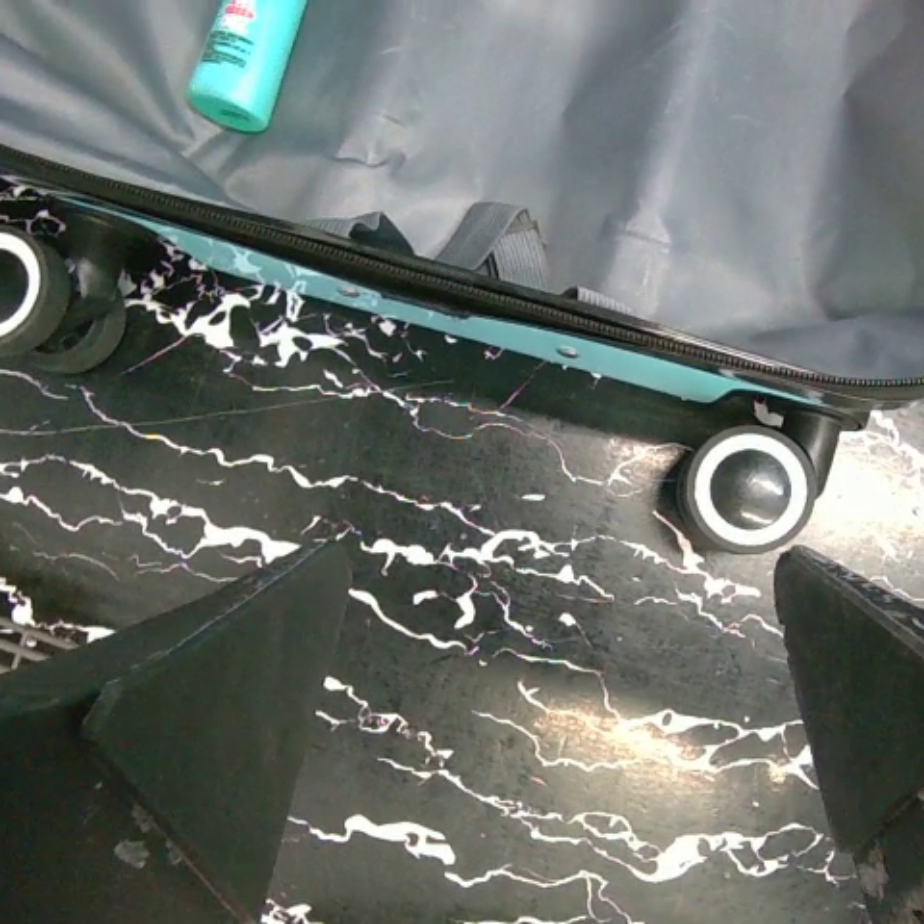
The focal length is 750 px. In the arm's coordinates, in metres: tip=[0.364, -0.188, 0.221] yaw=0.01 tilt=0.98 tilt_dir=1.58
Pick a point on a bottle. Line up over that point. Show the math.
Bottle: pixel (237, 81)
Going straight down, the gripper lands at: (560, 559)
Error right in the picture: about -0.149 m
Error up in the picture: about 0.212 m
Picture right, in the arm's axes = (cos(yaw), sin(yaw)) = (cos(0.01), sin(0.01)) = (1.000, 0.010)
Picture up, in the arm's axes = (-sin(yaw), cos(yaw)) = (-0.010, 1.000)
Move = error right * picture right + error up * picture up = -0.149 * (1.000, 0.010) + 0.212 * (-0.010, 1.000) = (-0.151, 0.211) m
Target = tip + move = (0.364, -0.188) + (-0.151, 0.211) = (0.213, 0.023) m
Length of the move = sqrt((-0.151)^2 + 0.211^2) = 0.259 m
Already lined up (within 0.02 m)? 0.259 >= 0.02, so no
